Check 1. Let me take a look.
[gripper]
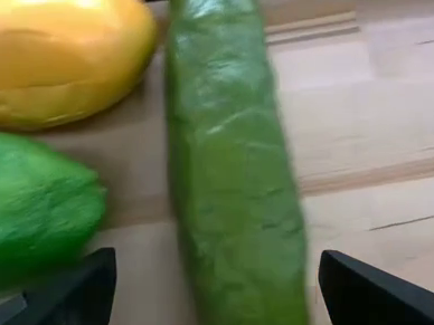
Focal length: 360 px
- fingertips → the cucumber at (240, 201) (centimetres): 2.2
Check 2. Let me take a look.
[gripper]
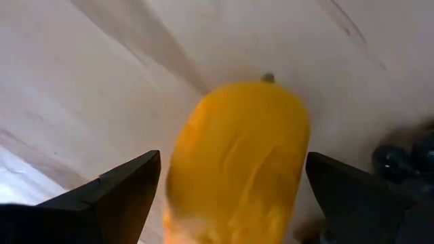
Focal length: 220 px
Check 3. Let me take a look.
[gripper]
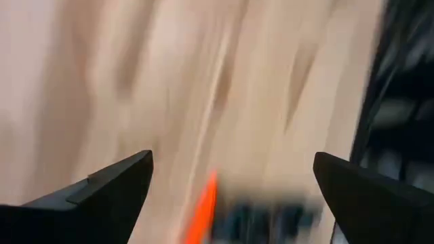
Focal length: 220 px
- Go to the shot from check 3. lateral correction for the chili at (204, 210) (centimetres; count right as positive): -2.7
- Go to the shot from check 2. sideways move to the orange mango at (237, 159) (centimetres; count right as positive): -0.3
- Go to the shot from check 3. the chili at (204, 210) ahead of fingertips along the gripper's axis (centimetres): 11.3
